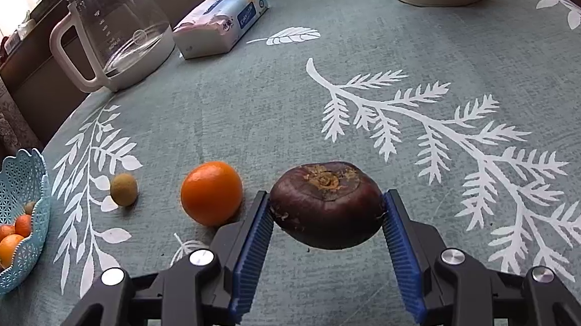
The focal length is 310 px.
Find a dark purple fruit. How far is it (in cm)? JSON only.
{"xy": [328, 205], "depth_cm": 10.4}
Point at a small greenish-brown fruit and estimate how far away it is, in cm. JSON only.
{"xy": [123, 185], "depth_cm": 21.3}
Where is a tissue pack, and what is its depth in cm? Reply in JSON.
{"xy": [222, 19], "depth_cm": 37.0}
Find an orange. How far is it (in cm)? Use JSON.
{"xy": [210, 187], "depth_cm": 17.3}
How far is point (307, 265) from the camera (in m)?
0.149
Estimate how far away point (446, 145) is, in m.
0.178
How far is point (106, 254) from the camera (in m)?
0.185
